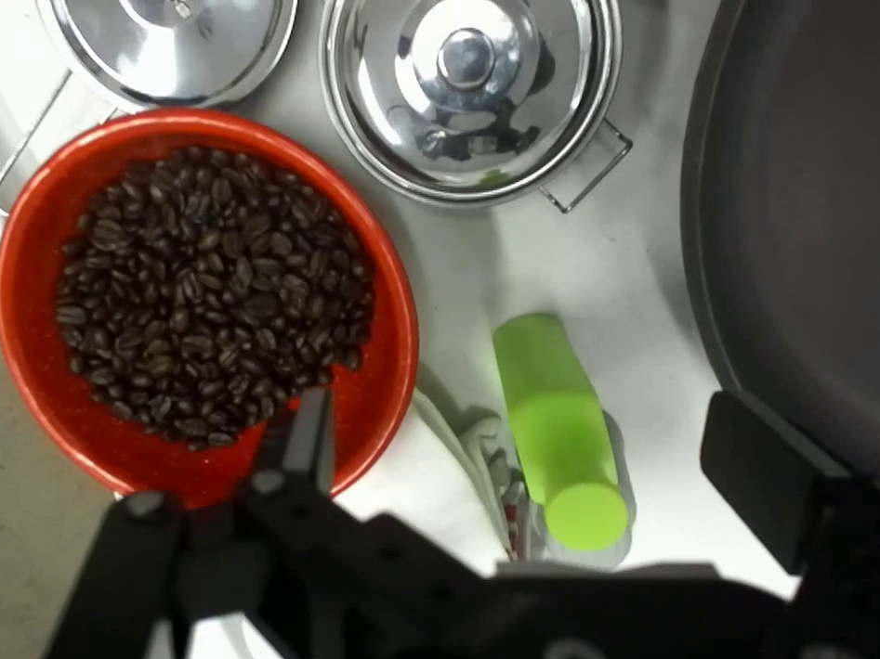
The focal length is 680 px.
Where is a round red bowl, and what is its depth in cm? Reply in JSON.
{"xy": [132, 460], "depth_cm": 29.2}
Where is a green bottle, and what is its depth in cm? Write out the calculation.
Pixel: (554, 407)
Endpoints: (516, 444), (604, 421)
Size in the image = √((604 - 516)² + (444 - 421)²) = 91 px
Actual size ≈ 2.7 cm
Distance = focal length · actual size / size in the image = 680 · 2.7 / 91 = 20.2 cm
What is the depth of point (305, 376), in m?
0.303
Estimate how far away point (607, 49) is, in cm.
22.2
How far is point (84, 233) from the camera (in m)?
0.280
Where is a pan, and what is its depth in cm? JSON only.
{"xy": [830, 188], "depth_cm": 25.9}
